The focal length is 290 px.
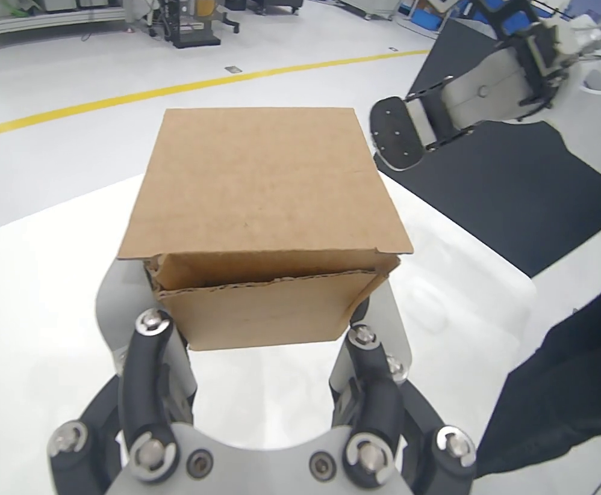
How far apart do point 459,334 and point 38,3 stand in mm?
3303

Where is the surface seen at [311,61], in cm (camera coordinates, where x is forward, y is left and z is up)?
(299.4, -10.5, 187.8)

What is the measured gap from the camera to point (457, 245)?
551 mm

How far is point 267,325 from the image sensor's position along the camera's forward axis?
113mm

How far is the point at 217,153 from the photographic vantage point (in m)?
0.10

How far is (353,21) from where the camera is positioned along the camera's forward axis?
185.06 inches

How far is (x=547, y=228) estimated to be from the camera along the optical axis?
3.224 ft

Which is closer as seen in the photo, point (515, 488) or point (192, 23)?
point (515, 488)

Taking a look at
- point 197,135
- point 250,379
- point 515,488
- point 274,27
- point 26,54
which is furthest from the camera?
point 274,27

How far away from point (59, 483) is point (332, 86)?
3.10 meters

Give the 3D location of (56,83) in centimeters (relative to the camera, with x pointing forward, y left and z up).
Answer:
(165.7, 157.8, 108.7)

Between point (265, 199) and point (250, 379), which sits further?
point (250, 379)

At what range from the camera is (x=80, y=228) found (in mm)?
361

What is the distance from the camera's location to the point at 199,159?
10.0cm

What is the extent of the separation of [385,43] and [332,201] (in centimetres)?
514.0

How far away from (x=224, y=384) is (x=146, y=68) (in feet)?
8.44

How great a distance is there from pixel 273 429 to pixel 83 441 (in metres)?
0.26

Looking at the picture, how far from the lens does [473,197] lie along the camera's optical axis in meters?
1.08

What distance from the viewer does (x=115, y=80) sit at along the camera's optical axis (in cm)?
185.0

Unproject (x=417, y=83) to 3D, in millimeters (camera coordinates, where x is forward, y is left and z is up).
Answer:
(1033, -392, 551)

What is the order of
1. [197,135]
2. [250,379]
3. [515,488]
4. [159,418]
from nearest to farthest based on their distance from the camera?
1. [159,418]
2. [197,135]
3. [250,379]
4. [515,488]

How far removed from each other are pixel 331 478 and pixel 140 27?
11.798 feet

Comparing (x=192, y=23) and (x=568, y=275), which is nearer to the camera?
(x=568, y=275)
